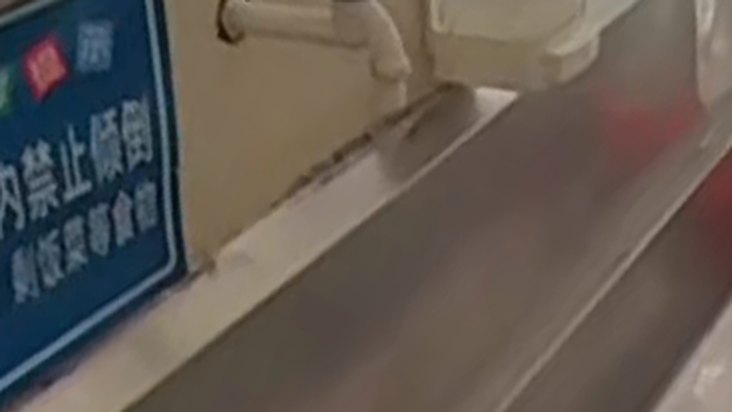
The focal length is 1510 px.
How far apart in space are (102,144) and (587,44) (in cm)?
50.9

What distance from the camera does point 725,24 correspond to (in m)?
2.429

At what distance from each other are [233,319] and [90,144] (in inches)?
7.80

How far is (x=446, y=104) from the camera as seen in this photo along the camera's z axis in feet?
3.820

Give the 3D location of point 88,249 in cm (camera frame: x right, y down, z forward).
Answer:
(-15.0, 2.4, 81.5)

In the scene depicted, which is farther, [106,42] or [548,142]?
[548,142]

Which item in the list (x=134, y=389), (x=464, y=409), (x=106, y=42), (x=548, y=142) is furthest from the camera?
(x=548, y=142)

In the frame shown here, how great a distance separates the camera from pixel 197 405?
94.3 centimetres

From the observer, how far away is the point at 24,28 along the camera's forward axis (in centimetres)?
74.3

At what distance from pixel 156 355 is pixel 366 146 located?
10.72 inches

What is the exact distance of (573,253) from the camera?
5.284 feet

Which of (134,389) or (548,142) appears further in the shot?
(548,142)

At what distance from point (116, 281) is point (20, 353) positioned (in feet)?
0.276

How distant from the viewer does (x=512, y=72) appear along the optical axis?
3.710ft

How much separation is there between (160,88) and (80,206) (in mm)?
83

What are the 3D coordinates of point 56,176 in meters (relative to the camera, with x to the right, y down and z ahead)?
(-0.159, -0.015, 0.779)

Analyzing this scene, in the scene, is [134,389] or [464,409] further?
[464,409]

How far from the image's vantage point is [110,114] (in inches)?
31.86

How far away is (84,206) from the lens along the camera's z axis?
805 mm

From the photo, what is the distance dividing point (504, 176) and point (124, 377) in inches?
29.54

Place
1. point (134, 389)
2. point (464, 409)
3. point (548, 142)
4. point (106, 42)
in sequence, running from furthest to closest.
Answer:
point (548, 142) → point (464, 409) → point (134, 389) → point (106, 42)

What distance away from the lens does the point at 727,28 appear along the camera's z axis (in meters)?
2.431

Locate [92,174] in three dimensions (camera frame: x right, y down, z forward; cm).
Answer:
(-14.5, -1.7, 80.4)
